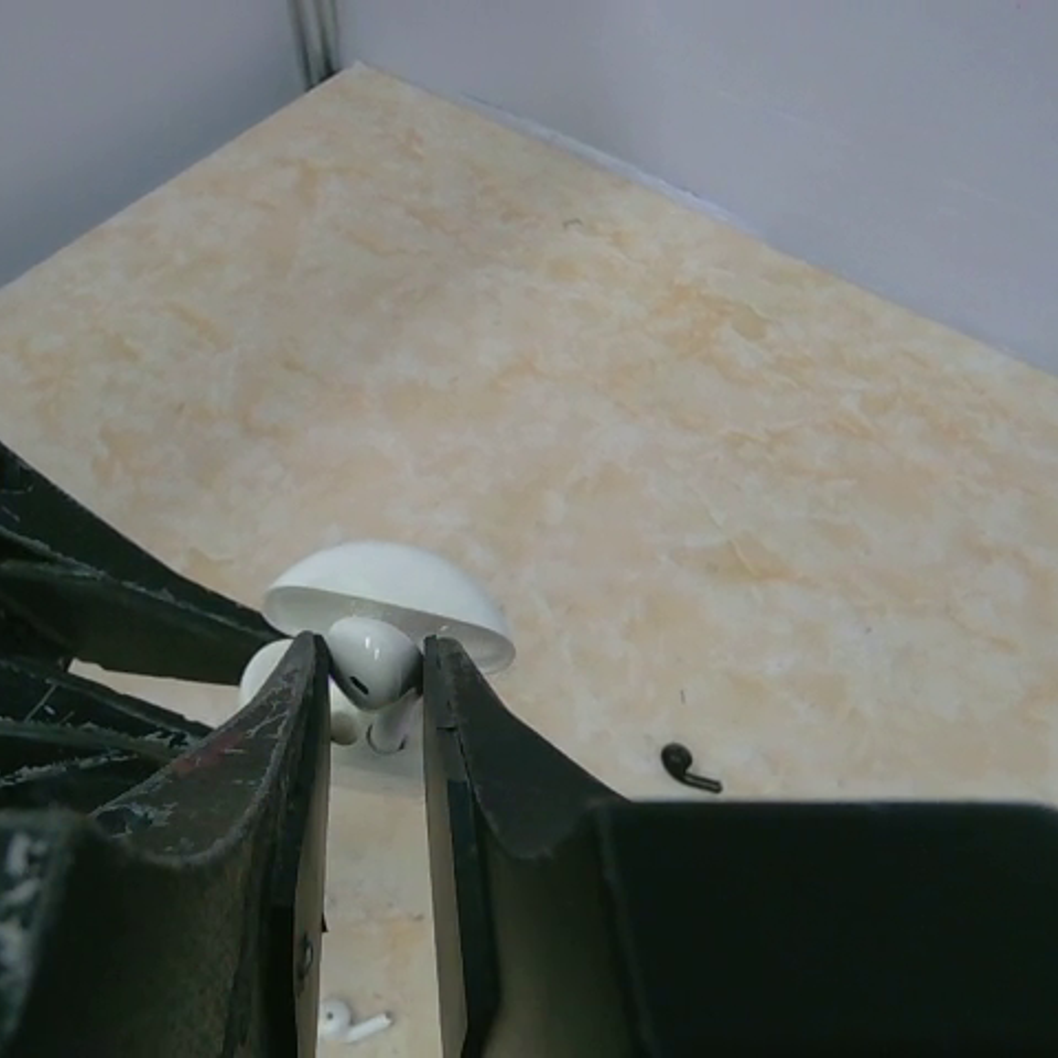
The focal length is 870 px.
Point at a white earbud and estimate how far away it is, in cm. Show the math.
Pixel: (378, 662)
Opposite edges: (368, 617), (385, 706)
Span in pixels = √((385 - 368)² + (706 - 617)²) = 91 px
True span ≈ 1.5 cm
Depth = focal length · true span / span in pixels = 870 · 1.5 / 91 = 14.3 cm
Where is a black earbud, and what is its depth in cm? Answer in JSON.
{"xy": [677, 759], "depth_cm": 42.8}
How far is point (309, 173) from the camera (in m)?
0.724
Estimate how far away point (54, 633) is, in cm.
19.6
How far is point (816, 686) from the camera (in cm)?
44.9
